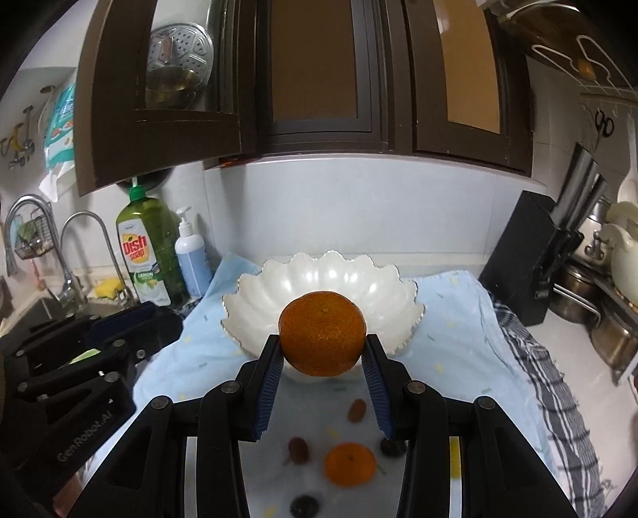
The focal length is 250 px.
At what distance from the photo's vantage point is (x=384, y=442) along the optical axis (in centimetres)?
19.7

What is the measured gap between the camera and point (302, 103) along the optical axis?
0.475 m

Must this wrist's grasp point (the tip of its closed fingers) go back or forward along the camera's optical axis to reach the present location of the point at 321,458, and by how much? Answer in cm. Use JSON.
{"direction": "forward", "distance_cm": 6.8}

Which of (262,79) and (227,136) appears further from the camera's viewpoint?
(262,79)

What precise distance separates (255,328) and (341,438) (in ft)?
0.676

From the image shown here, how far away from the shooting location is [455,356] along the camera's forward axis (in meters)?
0.305

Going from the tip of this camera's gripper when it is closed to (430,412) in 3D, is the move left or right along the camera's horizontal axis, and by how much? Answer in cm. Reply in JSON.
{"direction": "right", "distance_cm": 3.3}

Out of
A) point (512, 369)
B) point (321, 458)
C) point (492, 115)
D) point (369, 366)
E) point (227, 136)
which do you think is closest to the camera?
point (369, 366)

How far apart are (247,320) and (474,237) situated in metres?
0.483

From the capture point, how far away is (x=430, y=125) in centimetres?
41.1

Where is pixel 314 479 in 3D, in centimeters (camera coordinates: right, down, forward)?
(-0.7, 19.9, 17.5)

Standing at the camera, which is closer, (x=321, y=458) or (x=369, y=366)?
(x=369, y=366)

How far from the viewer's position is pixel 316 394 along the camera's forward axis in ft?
0.889

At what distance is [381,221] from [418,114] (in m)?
0.252

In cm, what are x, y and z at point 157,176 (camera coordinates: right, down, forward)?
(-34.2, -20.2, 39.6)

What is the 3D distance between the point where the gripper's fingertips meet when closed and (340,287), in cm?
32.1

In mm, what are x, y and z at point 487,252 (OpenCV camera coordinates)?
(384, -50, 478)

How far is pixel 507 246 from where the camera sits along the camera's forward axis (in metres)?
0.367

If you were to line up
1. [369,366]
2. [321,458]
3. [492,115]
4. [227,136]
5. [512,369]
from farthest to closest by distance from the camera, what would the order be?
[492,115] > [227,136] > [512,369] > [321,458] > [369,366]

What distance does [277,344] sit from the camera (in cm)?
11.4

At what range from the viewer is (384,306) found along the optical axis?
1.271 feet

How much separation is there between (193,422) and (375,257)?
1.499 feet

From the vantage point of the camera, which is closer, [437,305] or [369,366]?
[369,366]

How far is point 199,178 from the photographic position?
0.410 m

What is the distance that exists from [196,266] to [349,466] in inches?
16.20

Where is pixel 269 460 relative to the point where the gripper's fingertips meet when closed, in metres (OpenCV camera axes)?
(-0.055, 0.154, 0.064)

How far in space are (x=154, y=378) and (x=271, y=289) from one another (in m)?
0.253
